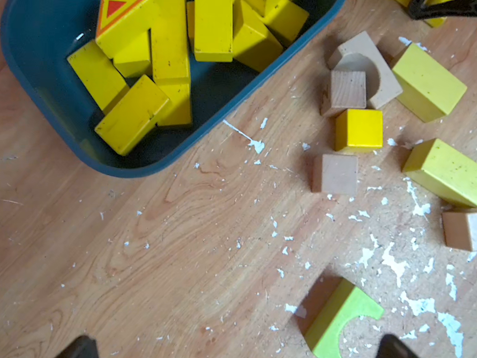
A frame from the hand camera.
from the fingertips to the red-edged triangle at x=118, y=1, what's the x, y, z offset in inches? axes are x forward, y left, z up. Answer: (5.2, 3.4, 6.8)
